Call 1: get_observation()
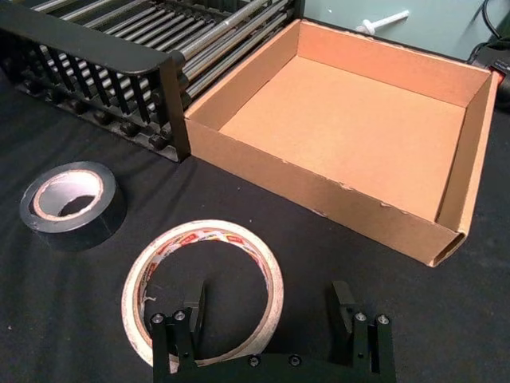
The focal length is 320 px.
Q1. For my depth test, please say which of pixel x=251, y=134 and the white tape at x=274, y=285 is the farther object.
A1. pixel x=251, y=134

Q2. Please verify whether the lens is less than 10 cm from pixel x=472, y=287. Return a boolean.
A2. false

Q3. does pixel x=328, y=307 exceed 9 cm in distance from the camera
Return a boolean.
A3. true

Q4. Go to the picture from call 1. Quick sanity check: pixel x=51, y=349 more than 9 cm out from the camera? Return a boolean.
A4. true

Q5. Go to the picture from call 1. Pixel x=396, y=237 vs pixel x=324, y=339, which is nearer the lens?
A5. pixel x=324, y=339

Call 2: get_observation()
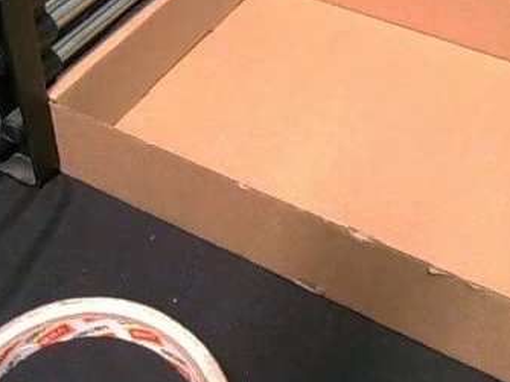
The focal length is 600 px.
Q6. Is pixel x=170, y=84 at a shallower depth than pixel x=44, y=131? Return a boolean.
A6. false

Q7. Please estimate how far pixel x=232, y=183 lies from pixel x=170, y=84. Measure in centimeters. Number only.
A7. 11.4

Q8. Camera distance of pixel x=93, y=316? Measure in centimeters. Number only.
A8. 19.7

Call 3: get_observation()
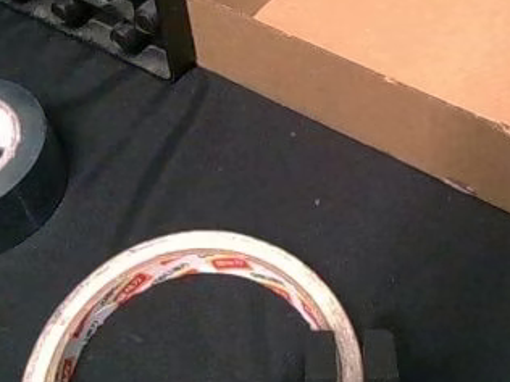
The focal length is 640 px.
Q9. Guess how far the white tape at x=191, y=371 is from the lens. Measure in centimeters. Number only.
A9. 18.8

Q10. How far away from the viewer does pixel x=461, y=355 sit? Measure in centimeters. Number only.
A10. 18.3

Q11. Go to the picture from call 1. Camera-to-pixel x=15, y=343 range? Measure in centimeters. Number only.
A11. 16.9

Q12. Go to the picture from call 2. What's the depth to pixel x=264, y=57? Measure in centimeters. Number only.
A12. 32.6

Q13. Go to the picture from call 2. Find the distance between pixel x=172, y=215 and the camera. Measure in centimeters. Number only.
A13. 23.4

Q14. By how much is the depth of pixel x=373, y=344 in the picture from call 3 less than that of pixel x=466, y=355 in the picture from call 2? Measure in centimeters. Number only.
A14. 3.7

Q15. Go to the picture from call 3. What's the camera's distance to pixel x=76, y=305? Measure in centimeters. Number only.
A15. 19.4

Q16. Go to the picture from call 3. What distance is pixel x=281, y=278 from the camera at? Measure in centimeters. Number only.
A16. 19.6

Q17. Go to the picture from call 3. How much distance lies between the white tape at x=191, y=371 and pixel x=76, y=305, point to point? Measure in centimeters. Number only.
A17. 3.9

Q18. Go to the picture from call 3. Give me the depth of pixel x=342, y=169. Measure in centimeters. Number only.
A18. 22.5

